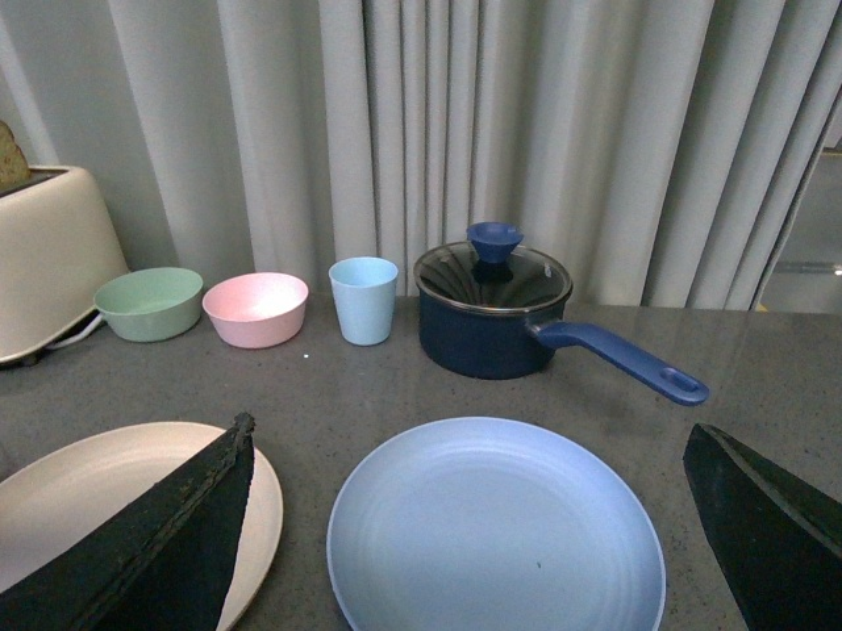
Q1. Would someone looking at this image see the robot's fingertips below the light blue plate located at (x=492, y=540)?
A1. No.

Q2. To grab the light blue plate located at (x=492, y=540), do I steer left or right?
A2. For the light blue plate located at (x=492, y=540), it's right.

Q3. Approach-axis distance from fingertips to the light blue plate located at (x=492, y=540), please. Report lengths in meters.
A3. 0.171 m forward.

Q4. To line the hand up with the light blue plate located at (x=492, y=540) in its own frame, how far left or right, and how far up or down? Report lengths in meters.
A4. Aligning the claw with the light blue plate located at (x=492, y=540) in the gripper's frame takes 0.043 m right and 0.255 m down.

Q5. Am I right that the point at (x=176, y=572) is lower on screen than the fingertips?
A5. Yes.

